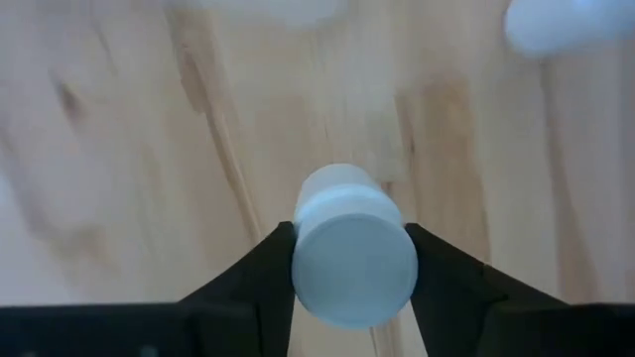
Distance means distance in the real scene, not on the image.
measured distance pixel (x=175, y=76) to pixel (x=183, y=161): 5cm
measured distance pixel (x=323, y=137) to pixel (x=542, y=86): 14cm
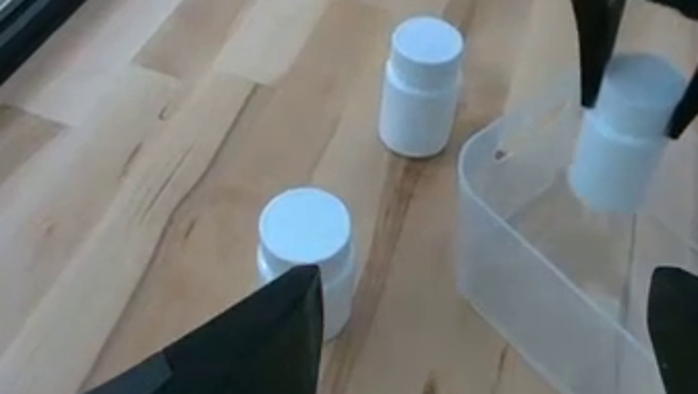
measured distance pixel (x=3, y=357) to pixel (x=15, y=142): 13cm
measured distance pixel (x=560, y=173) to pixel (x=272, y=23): 22cm
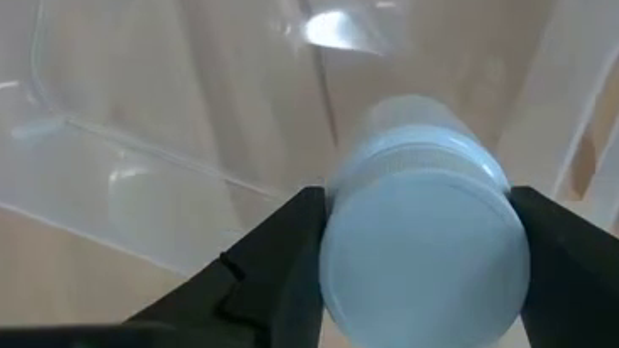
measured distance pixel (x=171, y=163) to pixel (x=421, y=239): 14cm
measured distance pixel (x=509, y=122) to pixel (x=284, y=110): 8cm
